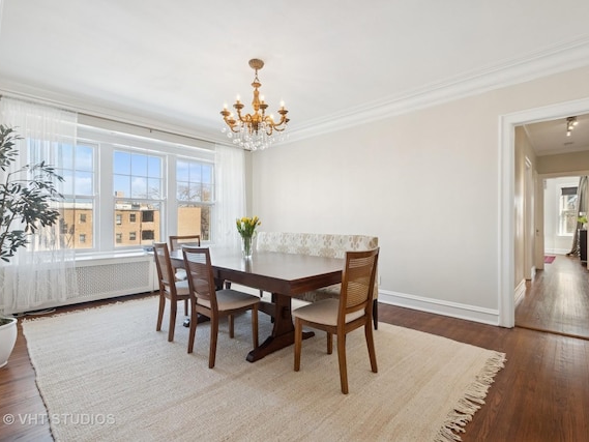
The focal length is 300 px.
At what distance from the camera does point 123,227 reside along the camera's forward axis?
4.50m

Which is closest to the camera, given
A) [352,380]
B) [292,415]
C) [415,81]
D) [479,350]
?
[292,415]

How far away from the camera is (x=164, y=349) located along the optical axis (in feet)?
8.48

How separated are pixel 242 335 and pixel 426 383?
63.8 inches

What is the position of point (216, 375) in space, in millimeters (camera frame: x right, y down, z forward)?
(-549, 1090, 2156)

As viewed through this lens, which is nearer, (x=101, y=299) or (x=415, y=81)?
(x=415, y=81)

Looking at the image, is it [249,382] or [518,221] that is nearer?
[249,382]

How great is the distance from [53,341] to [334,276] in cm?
262

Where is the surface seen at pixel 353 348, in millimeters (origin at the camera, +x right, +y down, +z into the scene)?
(500, 1078, 2565)

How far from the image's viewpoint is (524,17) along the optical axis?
2258 mm

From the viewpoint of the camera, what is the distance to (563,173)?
600 cm

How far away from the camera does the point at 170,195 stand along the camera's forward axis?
4.91 m

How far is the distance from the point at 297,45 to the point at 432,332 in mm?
2946

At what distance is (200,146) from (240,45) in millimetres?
2797

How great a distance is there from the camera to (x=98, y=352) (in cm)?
255

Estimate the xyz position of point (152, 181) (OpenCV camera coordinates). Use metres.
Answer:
(-2.23, -0.62, 4.80)

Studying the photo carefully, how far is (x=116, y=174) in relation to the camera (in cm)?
441

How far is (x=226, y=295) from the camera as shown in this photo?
2.69 meters

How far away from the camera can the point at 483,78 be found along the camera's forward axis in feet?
10.3

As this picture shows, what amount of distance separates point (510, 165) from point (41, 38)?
4467mm

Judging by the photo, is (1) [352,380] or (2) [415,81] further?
(2) [415,81]

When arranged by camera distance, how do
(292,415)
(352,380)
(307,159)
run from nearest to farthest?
(292,415) → (352,380) → (307,159)

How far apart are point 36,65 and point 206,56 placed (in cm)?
175
